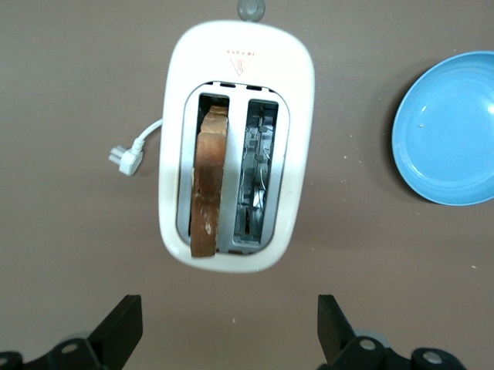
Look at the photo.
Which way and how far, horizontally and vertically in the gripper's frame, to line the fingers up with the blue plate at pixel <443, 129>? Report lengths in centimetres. 27.2 centimetres right, then 12.1 centimetres up
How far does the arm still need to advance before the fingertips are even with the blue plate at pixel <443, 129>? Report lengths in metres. 0.249 metres
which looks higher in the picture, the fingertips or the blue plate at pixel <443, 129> the blue plate at pixel <443, 129>
